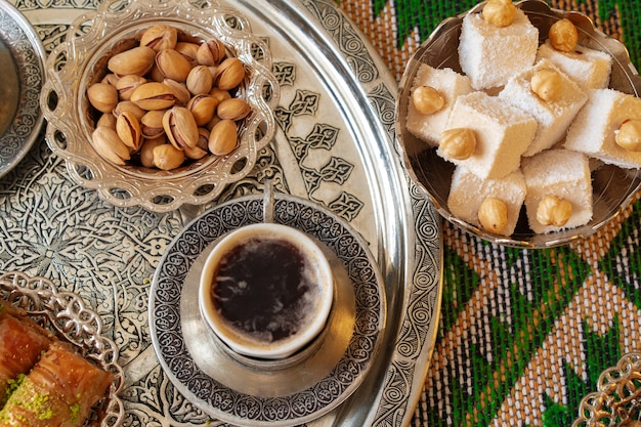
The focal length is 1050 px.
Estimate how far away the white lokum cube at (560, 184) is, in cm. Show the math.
Edge pixels: (555, 148), (555, 231)
Actual size ≈ 3.9 cm
Apparent size = 231 - 148 = 83 px
Depth = focal length × actual size / apparent size = 1050 × 3.9 / 83 = 49.3 cm
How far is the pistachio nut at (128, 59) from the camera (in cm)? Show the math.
Edge pixels: (108, 61), (154, 61)
Actual size ≈ 2.3 cm
Apparent size = 154 - 108 = 46 px
Depth = focal length × actual size / apparent size = 1050 × 2.3 / 46 = 52.5 cm
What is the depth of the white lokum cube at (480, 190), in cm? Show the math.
Edge pixels: (447, 200), (524, 200)
Actual size ≈ 3.6 cm
Apparent size = 524 - 447 = 77 px
Depth = focal length × actual size / apparent size = 1050 × 3.6 / 77 = 49.1 cm
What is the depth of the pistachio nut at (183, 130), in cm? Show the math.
Edge pixels: (180, 107), (180, 149)
Actual size ≈ 2.0 cm
Apparent size = 149 - 107 = 42 px
Depth = focal length × actual size / apparent size = 1050 × 2.0 / 42 = 50.0 cm
